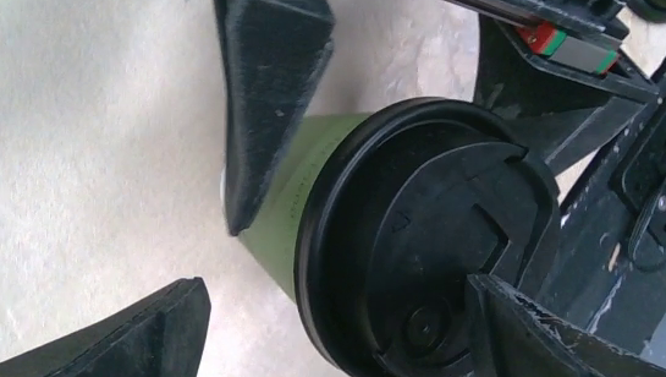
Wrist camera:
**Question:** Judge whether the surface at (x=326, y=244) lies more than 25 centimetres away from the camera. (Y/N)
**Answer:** N

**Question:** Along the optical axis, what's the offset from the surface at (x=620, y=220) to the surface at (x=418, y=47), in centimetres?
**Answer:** -5.0 centimetres

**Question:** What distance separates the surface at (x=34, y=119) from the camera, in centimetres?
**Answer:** 21.7 centimetres

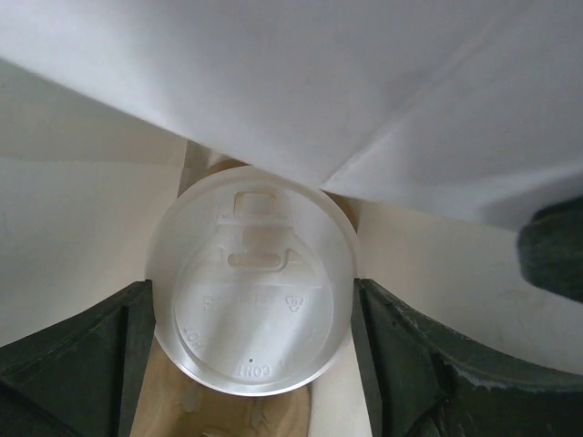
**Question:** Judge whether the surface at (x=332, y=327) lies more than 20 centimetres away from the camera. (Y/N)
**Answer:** N

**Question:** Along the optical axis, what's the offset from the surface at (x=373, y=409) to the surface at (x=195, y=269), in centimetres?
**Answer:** 2.3 centimetres

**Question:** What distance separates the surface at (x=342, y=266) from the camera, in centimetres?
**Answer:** 14.4 centimetres

